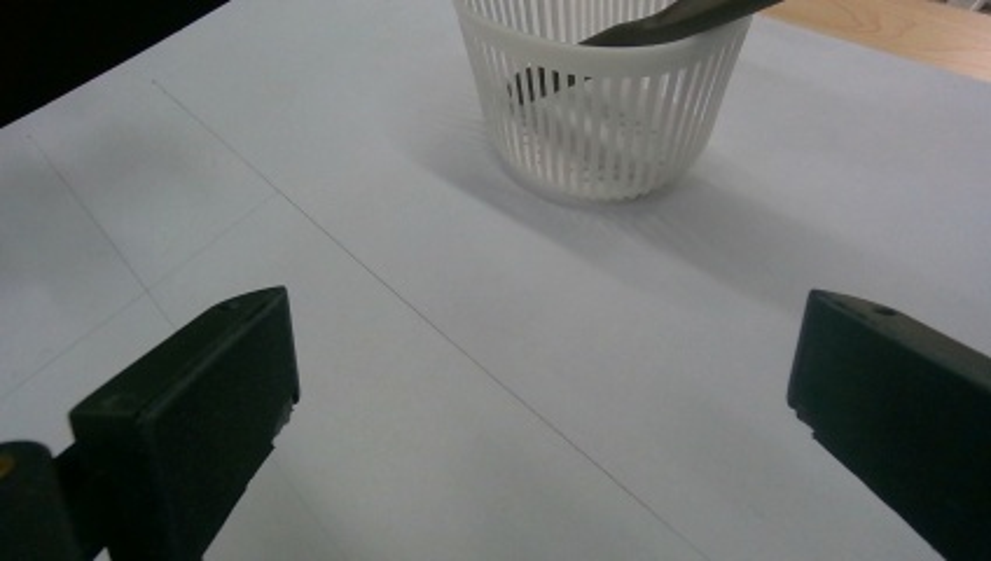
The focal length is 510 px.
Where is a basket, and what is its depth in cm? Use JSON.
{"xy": [599, 113], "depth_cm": 21.6}
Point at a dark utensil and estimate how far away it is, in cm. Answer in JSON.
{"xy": [625, 36], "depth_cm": 22.2}
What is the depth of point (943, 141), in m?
0.261
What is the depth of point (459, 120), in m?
0.323
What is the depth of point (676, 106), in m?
0.215
